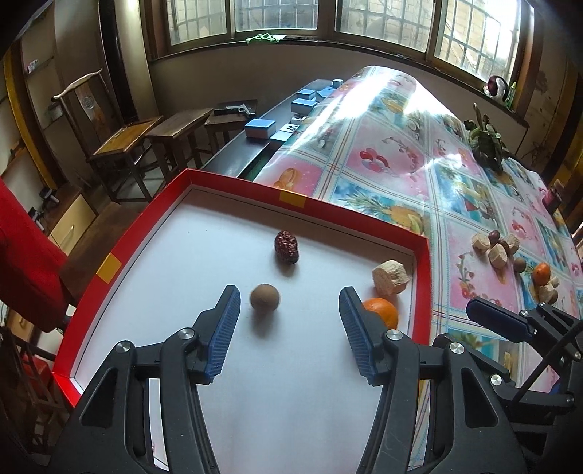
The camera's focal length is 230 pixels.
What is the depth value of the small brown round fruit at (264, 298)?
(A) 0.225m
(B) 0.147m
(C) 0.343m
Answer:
B
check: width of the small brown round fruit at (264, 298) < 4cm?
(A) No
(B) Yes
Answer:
B
